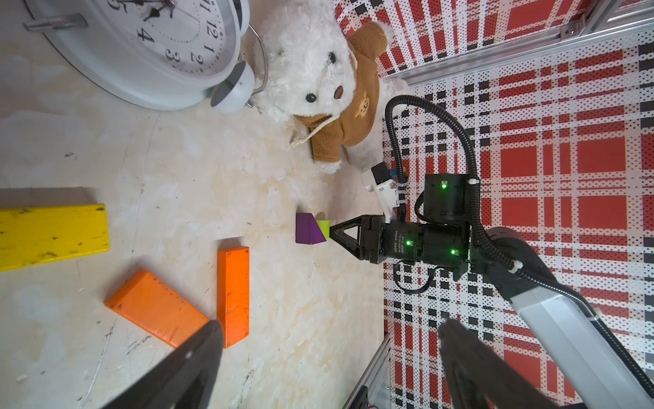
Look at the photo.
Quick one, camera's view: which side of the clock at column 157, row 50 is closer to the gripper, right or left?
Right.
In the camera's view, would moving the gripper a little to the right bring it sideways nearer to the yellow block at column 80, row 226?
No.
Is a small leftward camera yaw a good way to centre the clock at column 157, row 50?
Yes.
